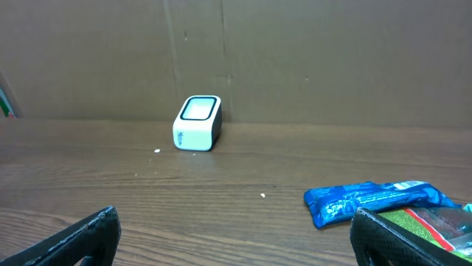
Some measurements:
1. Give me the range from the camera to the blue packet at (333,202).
32.0cm.
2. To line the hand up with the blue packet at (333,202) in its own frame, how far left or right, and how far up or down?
Right: 13.3cm, then down: 14.7cm.
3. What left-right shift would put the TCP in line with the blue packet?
Right: 13.3cm.
